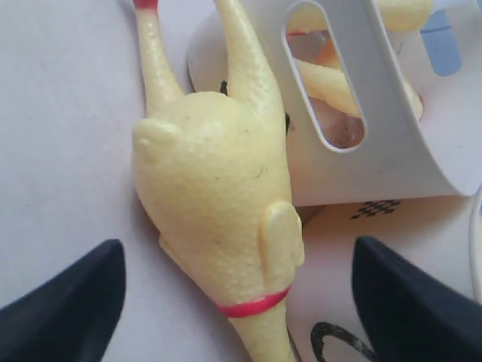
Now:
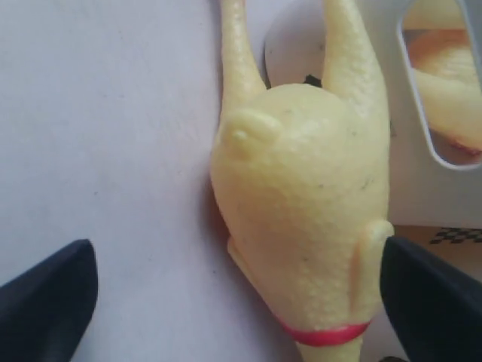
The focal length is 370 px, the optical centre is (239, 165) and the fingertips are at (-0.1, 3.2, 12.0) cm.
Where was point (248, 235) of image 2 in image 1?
[168, 227]
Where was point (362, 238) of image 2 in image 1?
[262, 218]
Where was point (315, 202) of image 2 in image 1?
[215, 192]
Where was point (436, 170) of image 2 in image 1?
[329, 154]
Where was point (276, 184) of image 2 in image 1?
[180, 180]
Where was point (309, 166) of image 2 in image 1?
[205, 162]
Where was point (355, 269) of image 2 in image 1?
[261, 246]
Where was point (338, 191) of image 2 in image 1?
[234, 181]
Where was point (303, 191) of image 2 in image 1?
[203, 183]
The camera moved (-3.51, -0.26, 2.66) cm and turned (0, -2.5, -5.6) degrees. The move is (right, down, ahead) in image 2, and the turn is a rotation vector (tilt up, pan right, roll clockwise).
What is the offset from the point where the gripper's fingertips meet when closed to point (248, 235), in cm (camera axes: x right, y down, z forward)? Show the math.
Match in image 1: (168, 227)
Lens distortion: small
Without the rotation = (168, 227) rotated by (0, 2.5, 5.6) degrees = (179, 220)
Disparity in x = 179 - 248 = -69 px
Pixels from centre = 179 - 239 = -60 px
Depth = (focal length × move right - pixels from centre × move ahead) / disparity = (370 × (-3.51) - (-60) × 2.66) / (-69) = (-1298.7 - (-159.6)) / (-69) = -1139.1 / (-69) = 16.5 cm
Right of the camera = (x - centre x) × depth / focal length = (248 - 239) × 16.5 / 370 = 0.4 cm
Down from the camera = (y - centre y) × depth / focal length = (235 - 165) × 16.5 / 370 = 3.1 cm
Offset = (right, down, depth) - fingertips = (0.4, 3.1, 16.5) - (-0.1, 3.2, 12.0) = (0.5, -0.1, 4.5) cm
Is that point where the fingertips would close? no
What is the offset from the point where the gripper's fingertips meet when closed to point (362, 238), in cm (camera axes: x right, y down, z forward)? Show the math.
Match in image 1: (262, 218)
Lens distortion: small
Without the rotation = (262, 218) rotated by (0, 2.5, 5.6) degrees = (273, 221)
Disparity in x = 273 - 362 = -89 px
Pixels from centre = 273 - 239 = 34 px
Depth = (focal length × move right - pixels from centre × move ahead) / disparity = (370 × (-3.51) - 34 × 2.66) / (-89) = (-1298.7 - 90.44) / (-89) = -1389.14 / (-89) = 15.6 cm
Right of the camera = (x - centre x) × depth / focal length = (362 - 239) × 15.6 / 370 = 5.2 cm
Down from the camera = (y - centre y) × depth / focal length = (238 - 165) × 15.6 / 370 = 3.1 cm
Offset = (right, down, depth) - fingertips = (5.2, 3.1, 15.6) - (-0.1, 3.2, 12.0) = (5.3, -0.1, 3.6) cm
Is that point where the fingertips would close? no
